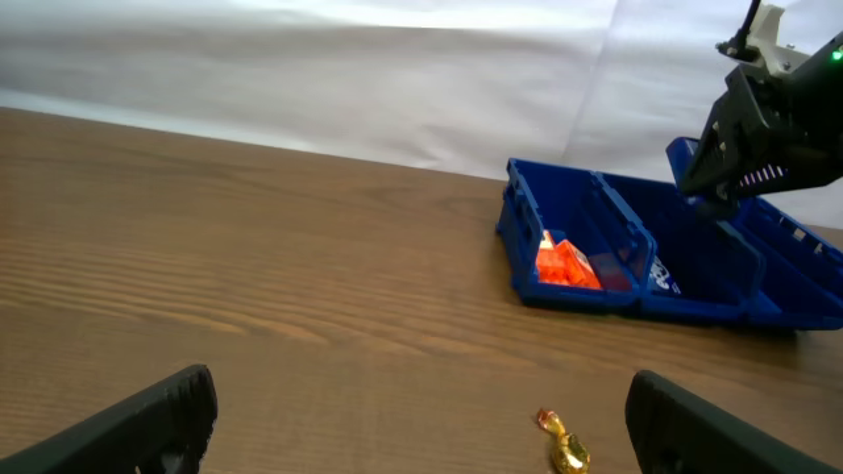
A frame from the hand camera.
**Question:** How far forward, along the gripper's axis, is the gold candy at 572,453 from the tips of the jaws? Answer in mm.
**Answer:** Something like 109 mm.

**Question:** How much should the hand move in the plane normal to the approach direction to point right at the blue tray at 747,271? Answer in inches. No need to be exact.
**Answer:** The in-plane displacement from the gripper axis to the blue tray at 747,271 amounts to 11 in to the right and 5 in down.

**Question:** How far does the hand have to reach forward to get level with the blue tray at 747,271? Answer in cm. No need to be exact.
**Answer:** I'd say 26 cm.

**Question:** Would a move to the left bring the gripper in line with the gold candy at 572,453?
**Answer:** No.

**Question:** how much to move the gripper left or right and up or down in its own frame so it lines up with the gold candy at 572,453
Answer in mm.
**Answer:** Shift 91 mm to the right and 160 mm down.

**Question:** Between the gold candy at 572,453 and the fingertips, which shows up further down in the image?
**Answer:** The gold candy at 572,453 is further down in the image.

